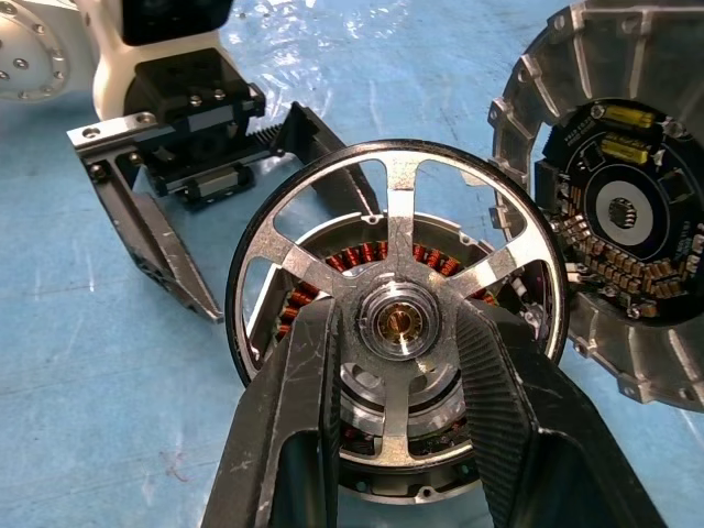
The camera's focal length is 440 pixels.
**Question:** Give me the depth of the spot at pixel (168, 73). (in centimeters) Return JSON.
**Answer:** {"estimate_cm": 16.4}

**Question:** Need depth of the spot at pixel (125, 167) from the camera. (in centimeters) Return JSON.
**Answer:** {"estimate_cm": 15.7}

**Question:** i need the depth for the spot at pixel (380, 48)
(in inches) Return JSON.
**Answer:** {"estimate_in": 11.3}

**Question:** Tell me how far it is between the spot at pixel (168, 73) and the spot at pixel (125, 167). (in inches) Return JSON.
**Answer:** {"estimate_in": 1.6}

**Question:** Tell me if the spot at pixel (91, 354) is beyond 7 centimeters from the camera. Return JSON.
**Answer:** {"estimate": true}

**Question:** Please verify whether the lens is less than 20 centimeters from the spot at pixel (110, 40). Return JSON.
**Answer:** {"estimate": true}

